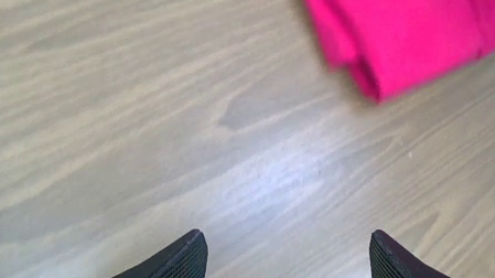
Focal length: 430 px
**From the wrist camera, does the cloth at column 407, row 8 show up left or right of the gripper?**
For alignment with the cloth at column 407, row 8, the direction of travel is right.

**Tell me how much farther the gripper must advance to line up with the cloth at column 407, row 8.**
In the gripper's forward direction, the gap from the tips to the cloth at column 407, row 8 measures 26.1 centimetres.

